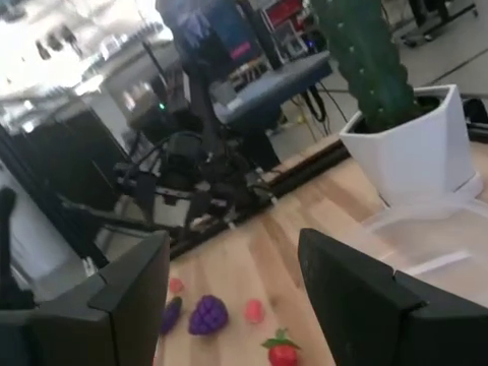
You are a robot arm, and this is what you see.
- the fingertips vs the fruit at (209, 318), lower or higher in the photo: higher
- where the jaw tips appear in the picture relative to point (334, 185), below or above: below
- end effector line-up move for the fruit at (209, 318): 0.1in to the left and 11.0in down
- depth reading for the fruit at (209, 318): 18.1in
